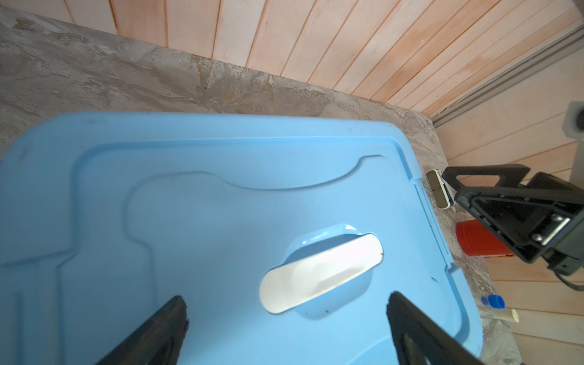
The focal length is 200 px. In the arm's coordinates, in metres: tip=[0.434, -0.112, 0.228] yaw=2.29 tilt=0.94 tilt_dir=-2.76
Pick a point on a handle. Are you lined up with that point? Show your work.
Handle: pixel (321, 273)
Where the gripper would land, going straight down: (258, 300)
Error right in the image ≈ 0.045 m
Error up in the image ≈ 0.015 m
Image right, in the arm's axes = (cos(yaw), sin(yaw)) = (cos(2.29), sin(2.29)) = (-0.659, 0.752)
Image up, in the arm's axes = (-sin(yaw), cos(yaw)) = (-0.752, -0.659)
Move = error right · image right + error up · image up = 0.045 · (-0.659, 0.752) + 0.015 · (-0.752, -0.659) = (-0.041, 0.024) m
Target = tip + move = (0.434, -0.112) + (-0.041, 0.024) = (0.393, -0.088) m
Distance to move = √((-0.041)² + 0.024²) = 0.048 m
Lined up (within 0.02 m)? 0.048 ≥ 0.02, so no
